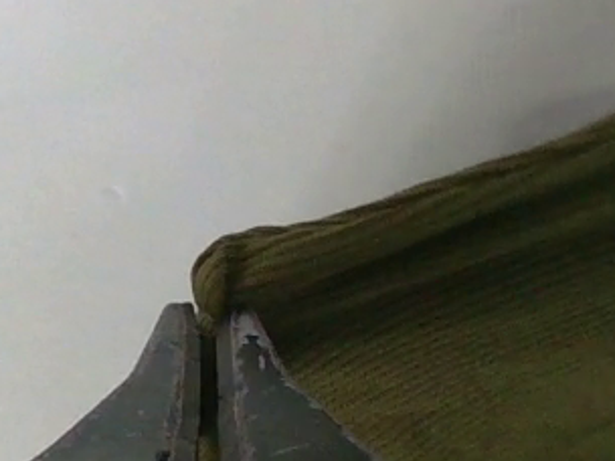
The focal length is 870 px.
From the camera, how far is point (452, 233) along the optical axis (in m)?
0.185

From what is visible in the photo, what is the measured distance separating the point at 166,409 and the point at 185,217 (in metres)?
0.112

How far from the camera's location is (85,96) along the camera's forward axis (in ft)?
0.661

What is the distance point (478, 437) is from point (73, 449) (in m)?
0.130

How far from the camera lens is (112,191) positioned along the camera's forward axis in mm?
205

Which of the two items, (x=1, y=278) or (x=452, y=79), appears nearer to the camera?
(x=452, y=79)

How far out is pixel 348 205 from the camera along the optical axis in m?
0.197

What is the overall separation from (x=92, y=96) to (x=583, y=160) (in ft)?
0.358

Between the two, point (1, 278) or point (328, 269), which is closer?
point (328, 269)

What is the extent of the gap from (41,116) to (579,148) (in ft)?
0.397

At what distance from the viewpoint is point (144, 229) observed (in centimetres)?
20.5

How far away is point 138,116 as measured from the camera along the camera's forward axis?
200 millimetres

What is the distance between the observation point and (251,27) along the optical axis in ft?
0.634

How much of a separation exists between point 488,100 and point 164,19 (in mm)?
74

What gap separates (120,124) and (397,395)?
0.088m

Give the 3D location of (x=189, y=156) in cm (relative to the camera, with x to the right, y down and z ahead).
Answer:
(-2.8, -1.7, 20.0)

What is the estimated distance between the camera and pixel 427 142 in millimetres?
192

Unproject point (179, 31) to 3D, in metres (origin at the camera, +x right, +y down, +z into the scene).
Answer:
(-0.030, -0.045, 0.196)

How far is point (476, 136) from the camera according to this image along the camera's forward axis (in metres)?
0.190

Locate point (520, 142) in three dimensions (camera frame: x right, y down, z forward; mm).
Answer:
(44, -19, 189)
